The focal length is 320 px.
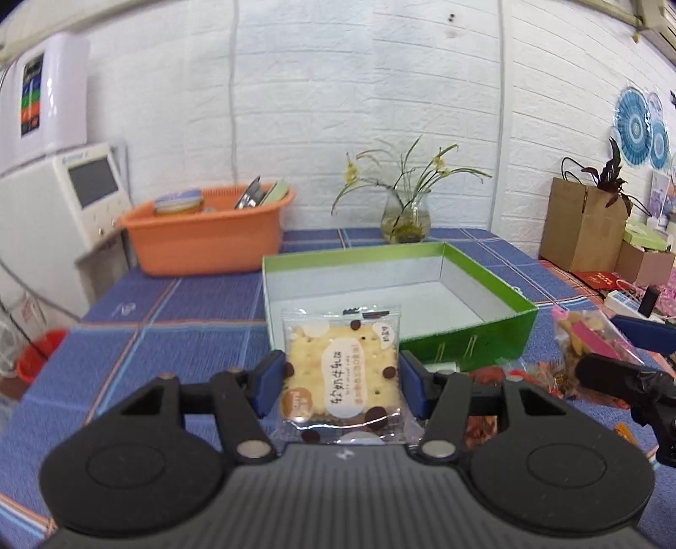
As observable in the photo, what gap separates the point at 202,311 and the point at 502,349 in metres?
0.389

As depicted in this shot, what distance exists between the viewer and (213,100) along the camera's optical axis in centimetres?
58.5

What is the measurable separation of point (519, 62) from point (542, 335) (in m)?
0.731

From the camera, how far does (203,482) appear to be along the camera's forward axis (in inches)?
1.77

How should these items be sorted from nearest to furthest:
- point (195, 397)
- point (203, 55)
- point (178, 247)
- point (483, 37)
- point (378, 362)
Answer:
1. point (195, 397)
2. point (378, 362)
3. point (178, 247)
4. point (203, 55)
5. point (483, 37)

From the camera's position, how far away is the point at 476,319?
400mm

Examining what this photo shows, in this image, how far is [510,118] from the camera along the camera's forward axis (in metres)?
0.672

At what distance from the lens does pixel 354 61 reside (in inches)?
23.20

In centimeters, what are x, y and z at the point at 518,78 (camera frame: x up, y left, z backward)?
(54.4, -45.8, -62.5)

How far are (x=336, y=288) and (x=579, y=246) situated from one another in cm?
70.5

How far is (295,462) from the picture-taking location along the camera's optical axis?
5.4 centimetres

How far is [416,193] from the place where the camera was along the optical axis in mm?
619

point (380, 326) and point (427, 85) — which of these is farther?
point (427, 85)

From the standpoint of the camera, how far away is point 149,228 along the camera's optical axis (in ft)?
1.436

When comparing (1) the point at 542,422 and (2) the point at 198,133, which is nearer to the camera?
(1) the point at 542,422

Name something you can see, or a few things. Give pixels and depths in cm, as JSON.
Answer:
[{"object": "brown paper bag", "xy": [579, 228], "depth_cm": 67.9}, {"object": "blue checked cloth", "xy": [169, 321], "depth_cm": 38.6}, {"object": "square cracker", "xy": [341, 372], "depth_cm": 14.1}, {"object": "open green box", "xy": [486, 334], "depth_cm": 28.6}, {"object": "orange basin", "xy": [203, 241], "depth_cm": 46.8}]

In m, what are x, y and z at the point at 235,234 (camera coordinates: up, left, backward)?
(0.074, 0.178, -0.472)

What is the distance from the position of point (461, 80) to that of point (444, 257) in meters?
0.497
